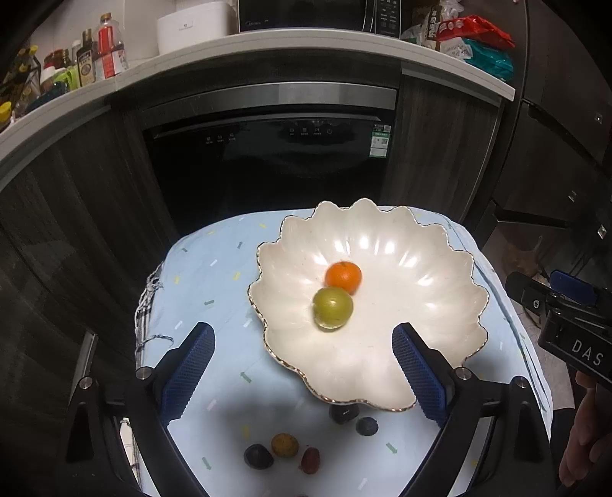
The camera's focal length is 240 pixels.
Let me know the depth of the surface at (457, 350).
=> 20.4cm
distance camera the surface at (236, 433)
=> 18.7cm
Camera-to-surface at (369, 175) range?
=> 53.9cm
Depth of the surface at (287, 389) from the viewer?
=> 22.4cm
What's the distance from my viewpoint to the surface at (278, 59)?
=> 32.7cm
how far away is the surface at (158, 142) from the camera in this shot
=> 42.7cm
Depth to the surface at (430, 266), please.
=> 30.2cm
